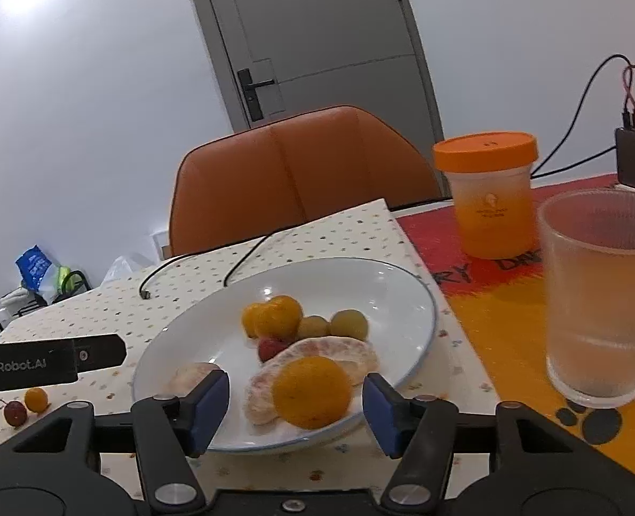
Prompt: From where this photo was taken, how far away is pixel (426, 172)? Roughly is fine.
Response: 67 centimeters

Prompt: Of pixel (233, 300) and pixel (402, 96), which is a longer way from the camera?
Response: Pixel (402, 96)

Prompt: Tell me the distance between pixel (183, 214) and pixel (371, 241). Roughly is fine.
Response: 33 centimeters

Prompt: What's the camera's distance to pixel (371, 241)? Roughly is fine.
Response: 45 centimeters

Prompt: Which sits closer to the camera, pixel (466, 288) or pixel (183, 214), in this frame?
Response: Pixel (466, 288)

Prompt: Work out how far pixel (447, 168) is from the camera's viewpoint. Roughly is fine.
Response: 34 centimeters

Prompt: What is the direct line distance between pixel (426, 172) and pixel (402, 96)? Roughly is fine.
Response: 109 centimeters

